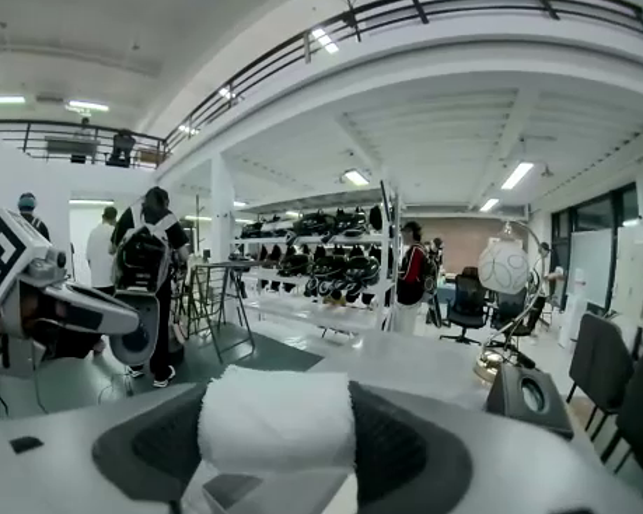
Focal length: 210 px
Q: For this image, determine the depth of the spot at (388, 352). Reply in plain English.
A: Relative to the camera, the spot at (388, 352) sits at a depth of 24.7 in.
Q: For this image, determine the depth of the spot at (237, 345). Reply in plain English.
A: Relative to the camera, the spot at (237, 345) sits at a depth of 78.3 in.
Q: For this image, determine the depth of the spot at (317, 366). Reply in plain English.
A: Relative to the camera, the spot at (317, 366) sits at a depth of 20.6 in.
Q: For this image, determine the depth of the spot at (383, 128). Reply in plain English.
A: Relative to the camera, the spot at (383, 128) sits at a depth of 98.9 in.
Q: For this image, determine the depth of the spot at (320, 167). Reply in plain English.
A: Relative to the camera, the spot at (320, 167) sits at a depth of 145.3 in.
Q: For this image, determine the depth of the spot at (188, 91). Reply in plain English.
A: Relative to the camera, the spot at (188, 91) sits at a depth of 147.9 in.
